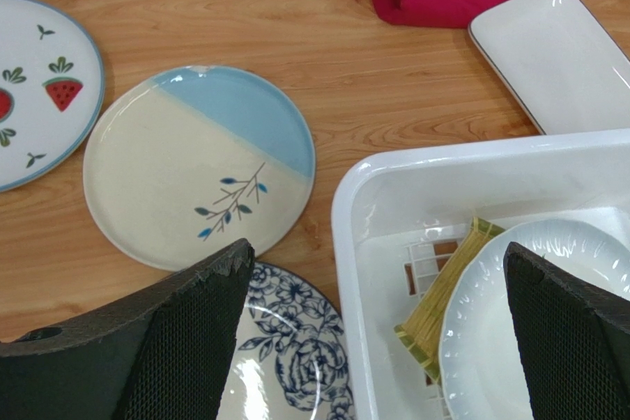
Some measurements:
**Question:** Does a leftward nudge carry the cream-and-blue plate at (201, 164) away from the centre or toward the centre of the image?
**Answer:** Away from the centre

**Question:** Assuming grippers parked at each side edge of the image and the closer one picks things up, will the right gripper pick up the cream-and-blue plate at (201, 164)?
**Answer:** No

